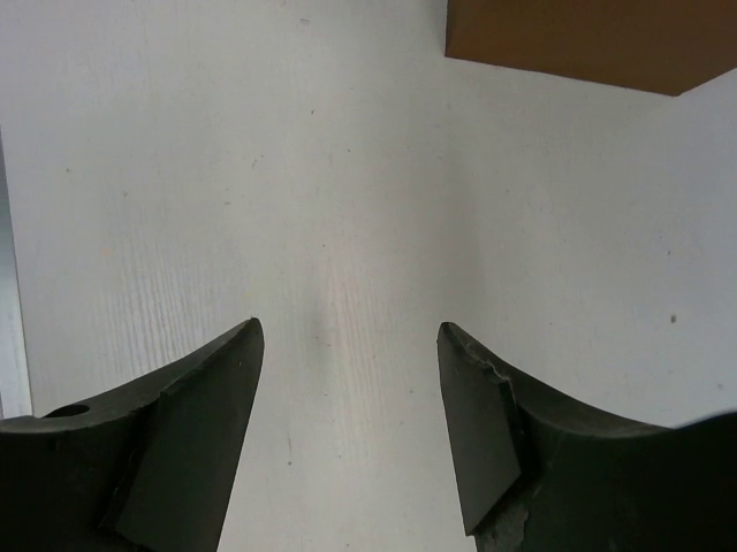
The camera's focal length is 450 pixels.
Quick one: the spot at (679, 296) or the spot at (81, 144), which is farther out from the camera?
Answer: Of the two, the spot at (81, 144) and the spot at (679, 296), the farther is the spot at (679, 296).
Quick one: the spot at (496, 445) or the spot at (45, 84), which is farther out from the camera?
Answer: Of the two, the spot at (45, 84) and the spot at (496, 445), the farther is the spot at (45, 84).
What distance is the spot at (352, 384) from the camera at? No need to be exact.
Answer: From the lens, the spot at (352, 384) is about 32cm away.
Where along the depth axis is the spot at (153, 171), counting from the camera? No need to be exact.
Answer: Relative to the camera, the spot at (153, 171) sits at a depth of 30cm.
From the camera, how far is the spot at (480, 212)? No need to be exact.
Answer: Along the camera's viewing axis, the spot at (480, 212) is 34cm out.
